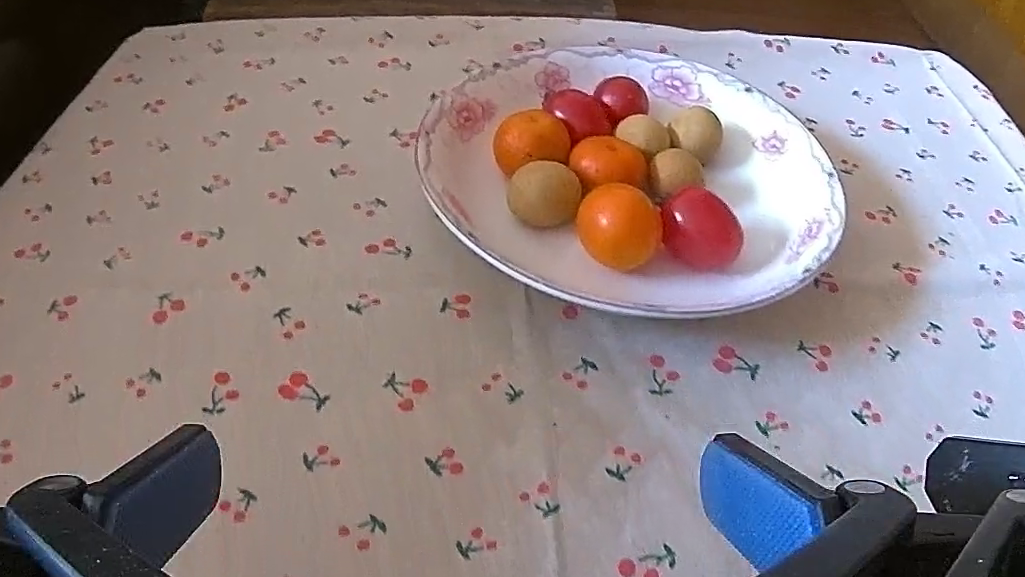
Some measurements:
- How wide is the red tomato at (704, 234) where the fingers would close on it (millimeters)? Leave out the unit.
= 35
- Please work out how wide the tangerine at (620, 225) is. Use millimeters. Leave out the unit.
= 34
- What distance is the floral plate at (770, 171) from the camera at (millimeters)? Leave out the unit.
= 332
